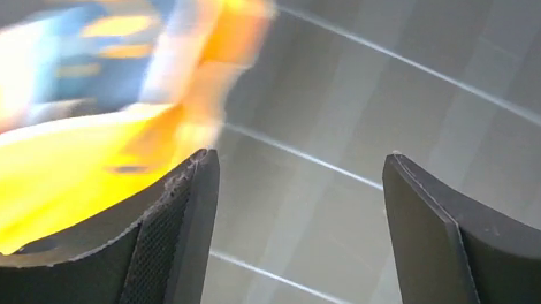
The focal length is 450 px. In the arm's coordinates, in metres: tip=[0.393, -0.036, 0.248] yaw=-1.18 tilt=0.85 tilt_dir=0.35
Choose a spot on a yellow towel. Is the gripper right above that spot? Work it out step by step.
Yellow towel: at (35, 179)
Spot straight below the gripper: (290, 124)
Gap right in the image ≈ -0.175 m
Gap up in the image ≈ -0.034 m
Image right, in the arm's axes = (cos(yaw), sin(yaw)) = (cos(-1.18), sin(-1.18)) = (0.381, -0.925)
Image up, in the arm's axes = (-sin(yaw), cos(yaw)) = (0.925, 0.381)
Move = gap right * image right + gap up * image up = -0.175 * (0.381, -0.925) + (-0.034) * (0.925, 0.381) = (-0.098, 0.149) m
Target = tip + move = (0.393, -0.036) + (-0.098, 0.149) = (0.295, 0.113) m
Distance to move = sqrt((-0.098)^2 + 0.149^2) = 0.178 m
Lined up (within 0.02 m)? 0.178 >= 0.02, so no
